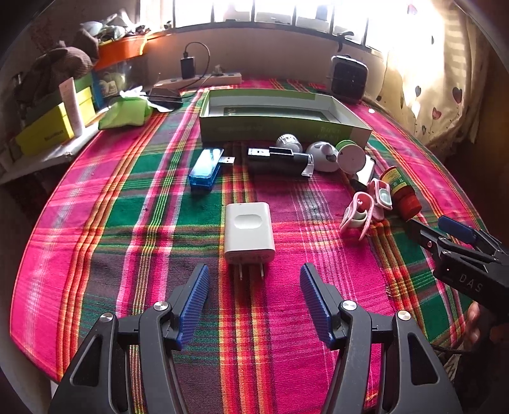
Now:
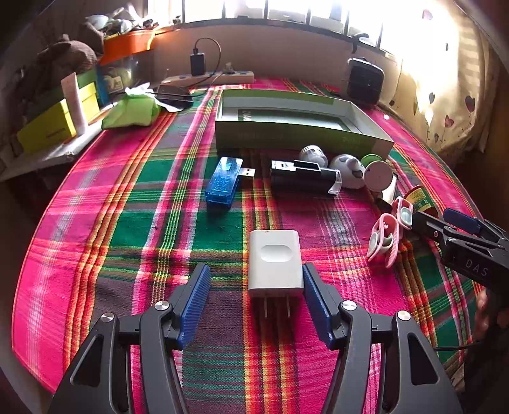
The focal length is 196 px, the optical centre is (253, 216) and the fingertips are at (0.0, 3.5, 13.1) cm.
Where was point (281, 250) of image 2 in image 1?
[253, 219]
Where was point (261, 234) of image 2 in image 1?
[235, 206]
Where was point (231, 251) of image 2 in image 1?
[210, 225]
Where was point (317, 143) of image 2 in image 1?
[294, 132]
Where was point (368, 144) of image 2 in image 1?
[346, 133]
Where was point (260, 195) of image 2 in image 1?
[238, 178]
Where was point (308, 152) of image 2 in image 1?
[283, 140]
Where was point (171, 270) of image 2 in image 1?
[158, 243]
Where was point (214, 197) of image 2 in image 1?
[195, 179]
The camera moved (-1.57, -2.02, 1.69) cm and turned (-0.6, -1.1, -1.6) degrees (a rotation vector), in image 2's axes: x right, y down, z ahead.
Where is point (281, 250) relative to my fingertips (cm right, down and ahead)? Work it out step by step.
Match in image 1: (253, 219)
Lens distortion: small
Without the rotation = (253, 219) rotated by (0.6, 1.1, 1.6) degrees = (257, 217)
Parallax in y = 217 - 250 = -33 px
Pixels from centre = 217 - 216 = 1 px
Depth = (focal length · move down - pixels from centre · move ahead) / parallax = (196 · (-2.02) - 1 · 1.69) / (-33) = (-395.92 - 1.69) / (-33) = -397.61 / (-33) = 12.0 cm
Right of the camera = (x - centre x) · depth / focal length = (281 - 253) · 12.0 / 196 = 1.7 cm
Down from the camera = (y - centre y) · depth / focal length = (250 - 216) · 12.0 / 196 = 2.1 cm
From the fingertips = (right, down, depth) - fingertips = (1.7, 2.1, 12.0) - (0.0, 3.5, 13.1) = (1.7, -1.4, -1.1) cm
Between the fingers? maybe
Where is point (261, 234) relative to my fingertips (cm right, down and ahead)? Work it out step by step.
Match in image 1: (235, 206)
Lens distortion: small
Without the rotation = (235, 206) rotated by (0.6, 1.1, 1.6) degrees = (239, 204)
Parallax in y = 204 - 234 = -30 px
Pixels from centre = 204 - 216 = -12 px
Depth = (focal length · move down - pixels from centre · move ahead) / parallax = (196 · (-2.02) - (-12) · 1.69) / (-30) = (-395.92 - (-20.28)) / (-30) = -375.64 / (-30) = 12.5 cm
Right of the camera = (x - centre x) · depth / focal length = (261 - 253) · 12.5 / 196 = 0.5 cm
Down from the camera = (y - centre y) · depth / focal length = (234 - 216) · 12.5 / 196 = 1.1 cm
From the fingertips = (right, down, depth) - fingertips = (0.5, 1.1, 12.5) - (0.0, 3.5, 13.1) = (0.5, -2.4, -0.6) cm
Between the fingers? no
